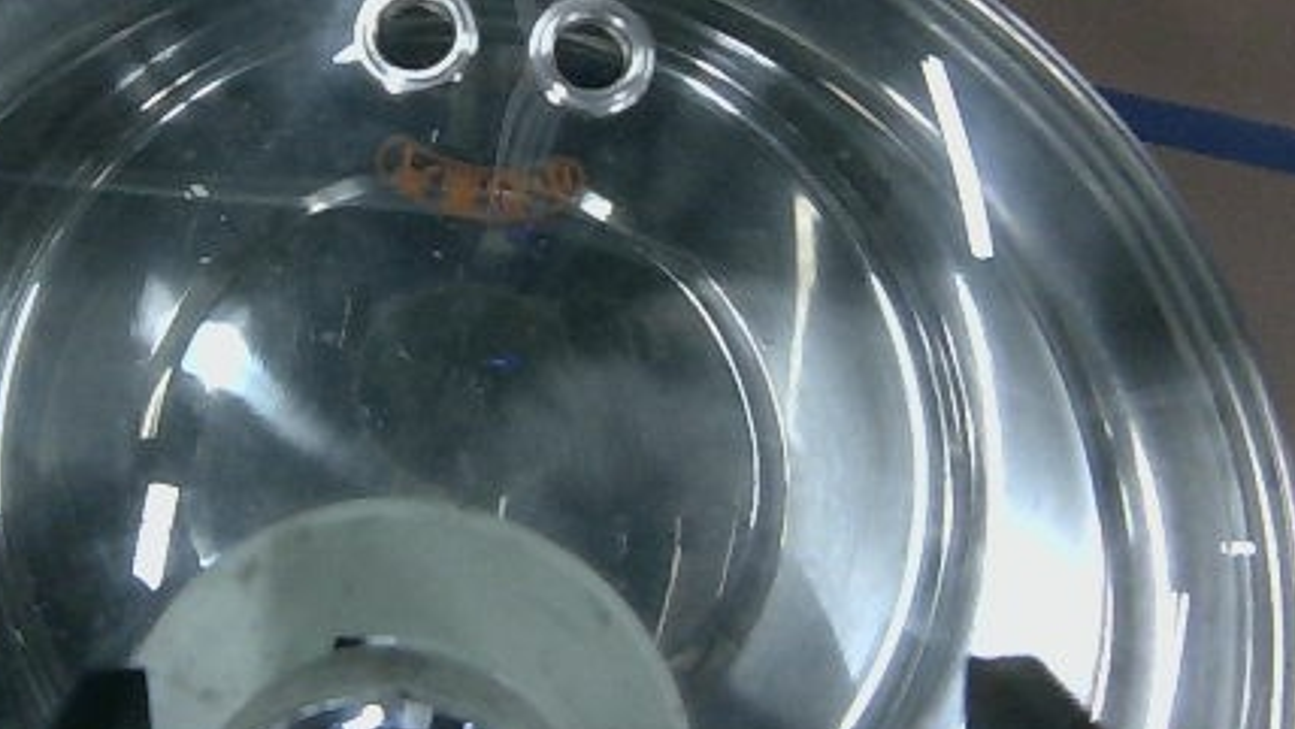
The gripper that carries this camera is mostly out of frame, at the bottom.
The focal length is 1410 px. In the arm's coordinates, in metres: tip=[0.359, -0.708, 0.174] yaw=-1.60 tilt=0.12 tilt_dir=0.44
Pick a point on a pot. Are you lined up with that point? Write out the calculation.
Pot: at (461, 22)
Going straight down, the gripper lands at: (548, 697)
Gap right in the picture ≈ -0.010 m
Gap up in the picture ≈ 0.083 m
Picture right, in the arm's axes = (cos(yaw), sin(yaw)) = (cos(-1.60), sin(-1.60)) = (-0.029, -1.000)
Picture up, in the arm's axes = (-sin(yaw), cos(yaw)) = (1.000, -0.029)
Move = gap right · picture right + gap up · picture up = -0.010 · (-0.029, -1.000) + 0.083 · (1.000, -0.029) = (0.083, 0.008) m
Target = tip + move = (0.359, -0.708) + (0.083, 0.008) = (0.442, -0.700) m
Length of the move = √(0.083² + 0.008²) = 0.083 m
Lined up (within 0.02 m)? 0.083 ≥ 0.02, so no
